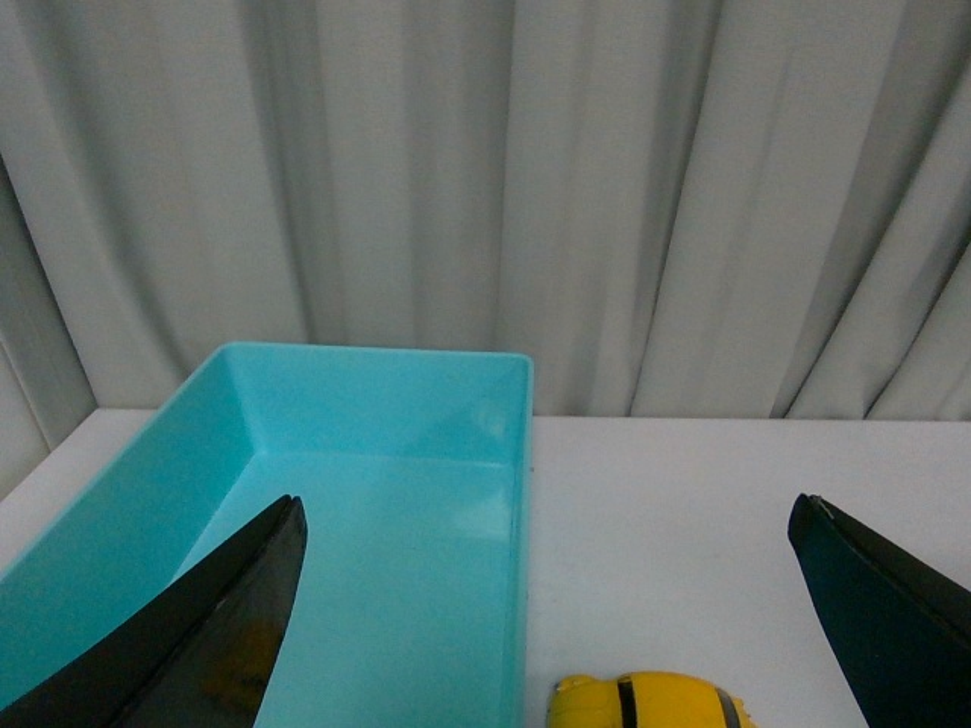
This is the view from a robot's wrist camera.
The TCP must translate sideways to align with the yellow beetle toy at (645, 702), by 6.7 cm to the right.
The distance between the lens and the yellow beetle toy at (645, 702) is 28.4 cm.
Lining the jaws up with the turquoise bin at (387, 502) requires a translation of 8.2 cm to the left and 24.6 cm down.
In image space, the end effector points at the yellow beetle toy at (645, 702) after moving down.
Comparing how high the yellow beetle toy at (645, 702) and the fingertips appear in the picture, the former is lower.
